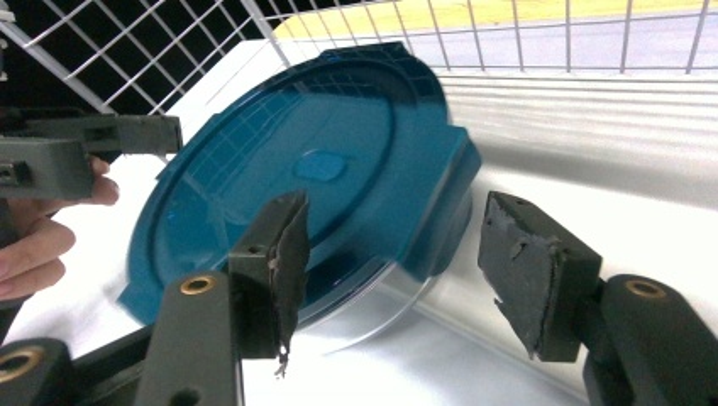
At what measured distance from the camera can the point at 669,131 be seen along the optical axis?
160 mm

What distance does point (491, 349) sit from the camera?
15.2 centimetres

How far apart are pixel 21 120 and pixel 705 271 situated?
0.328m

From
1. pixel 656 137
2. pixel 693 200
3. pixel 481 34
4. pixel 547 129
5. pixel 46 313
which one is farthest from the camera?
pixel 46 313

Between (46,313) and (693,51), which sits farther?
(46,313)

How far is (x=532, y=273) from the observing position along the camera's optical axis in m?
0.076

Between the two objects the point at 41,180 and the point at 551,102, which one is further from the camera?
the point at 551,102

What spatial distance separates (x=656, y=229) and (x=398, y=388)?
0.395 ft

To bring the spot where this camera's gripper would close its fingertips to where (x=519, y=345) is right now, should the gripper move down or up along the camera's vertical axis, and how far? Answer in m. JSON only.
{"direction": "down", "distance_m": 0.048}

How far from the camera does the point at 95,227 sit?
378mm

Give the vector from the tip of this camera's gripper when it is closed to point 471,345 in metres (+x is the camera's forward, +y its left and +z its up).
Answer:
(0.044, -0.039, -0.054)

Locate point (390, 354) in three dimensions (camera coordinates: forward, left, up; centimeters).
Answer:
(16.8, -1.5, -7.0)

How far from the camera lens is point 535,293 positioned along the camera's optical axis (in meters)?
0.075

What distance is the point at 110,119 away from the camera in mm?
218

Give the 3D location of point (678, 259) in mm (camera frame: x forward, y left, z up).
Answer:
(130, -114, -20)

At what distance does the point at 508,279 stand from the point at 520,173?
0.107 m

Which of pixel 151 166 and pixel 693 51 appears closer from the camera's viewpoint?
pixel 693 51

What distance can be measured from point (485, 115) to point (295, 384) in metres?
0.178

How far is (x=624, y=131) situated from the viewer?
0.170 meters

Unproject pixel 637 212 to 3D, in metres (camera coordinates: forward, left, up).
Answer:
(0.146, -0.111, -0.004)

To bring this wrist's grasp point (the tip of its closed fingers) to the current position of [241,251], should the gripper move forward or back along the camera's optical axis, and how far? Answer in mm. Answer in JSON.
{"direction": "back", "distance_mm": 40}

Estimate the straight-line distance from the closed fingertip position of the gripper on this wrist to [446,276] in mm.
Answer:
68

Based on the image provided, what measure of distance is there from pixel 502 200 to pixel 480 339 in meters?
0.086

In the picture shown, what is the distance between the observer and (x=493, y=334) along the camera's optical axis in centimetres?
14.4

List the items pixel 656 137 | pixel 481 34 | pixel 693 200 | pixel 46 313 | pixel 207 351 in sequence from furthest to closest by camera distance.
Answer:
pixel 46 313
pixel 481 34
pixel 656 137
pixel 693 200
pixel 207 351

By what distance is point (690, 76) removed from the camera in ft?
0.567
